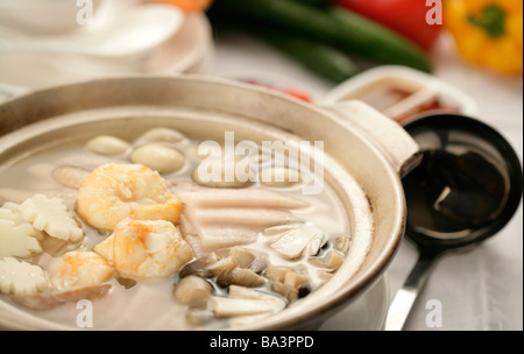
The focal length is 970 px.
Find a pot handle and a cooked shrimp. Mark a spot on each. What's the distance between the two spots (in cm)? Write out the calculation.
Pot handle: at (382, 134), depth ≈ 52.2 cm
Cooked shrimp: at (126, 196), depth ≈ 49.4 cm
Offset in the image plane ≈ 13.8 cm
Depth offset = 52.2 - 49.4 = 2.8 cm
Straight-line distance = sqrt(offset in the image plane^2 + depth offset^2) = sqrt(13.8^2 + 2.8^2) = 14.1 cm
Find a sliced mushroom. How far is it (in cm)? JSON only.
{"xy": [245, 304], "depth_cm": 44.9}
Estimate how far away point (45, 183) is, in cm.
51.6
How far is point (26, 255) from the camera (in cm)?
46.3
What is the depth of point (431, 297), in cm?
58.0
